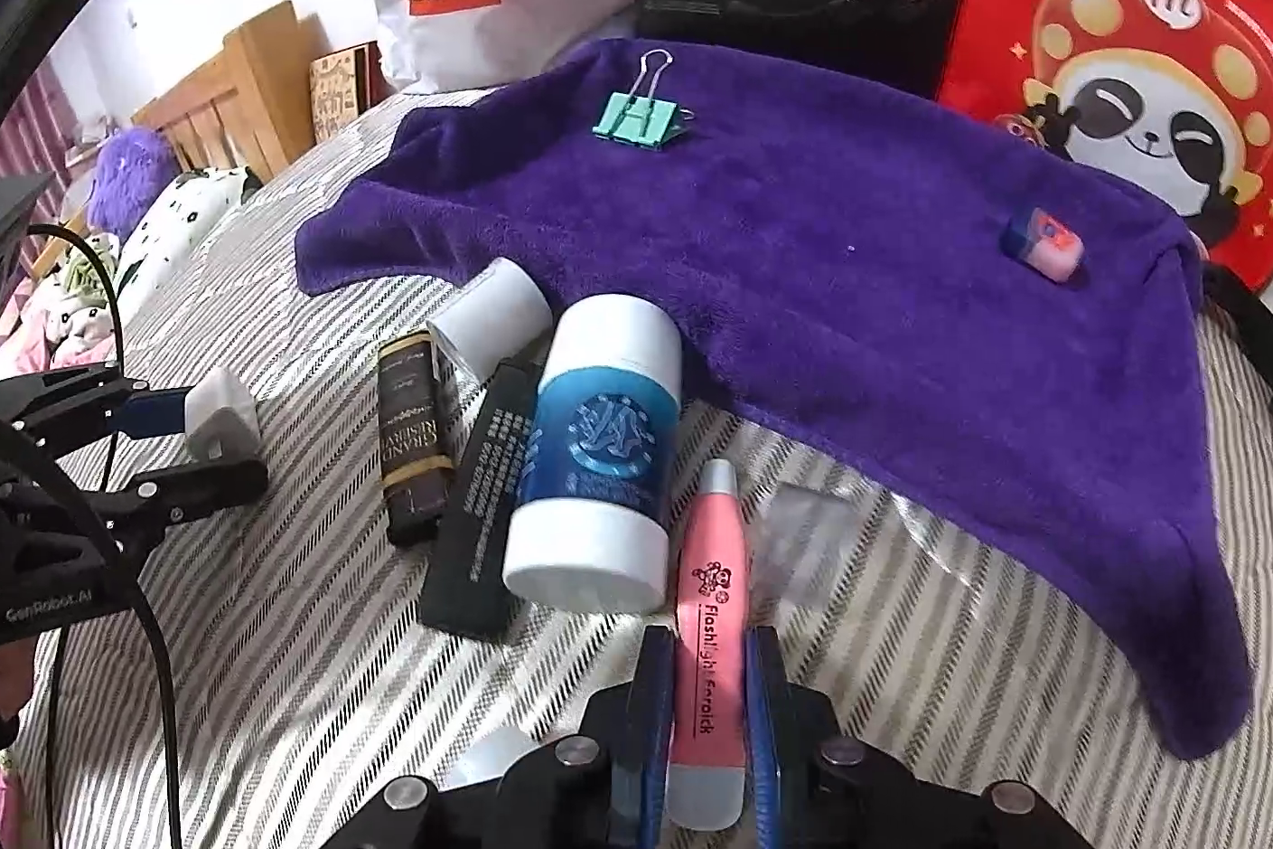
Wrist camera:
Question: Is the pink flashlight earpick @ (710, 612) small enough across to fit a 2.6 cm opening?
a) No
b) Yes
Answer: b

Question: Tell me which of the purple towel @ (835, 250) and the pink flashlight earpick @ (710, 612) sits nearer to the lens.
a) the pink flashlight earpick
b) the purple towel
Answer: a

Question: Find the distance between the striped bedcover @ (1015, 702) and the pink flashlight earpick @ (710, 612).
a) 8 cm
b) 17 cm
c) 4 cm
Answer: a

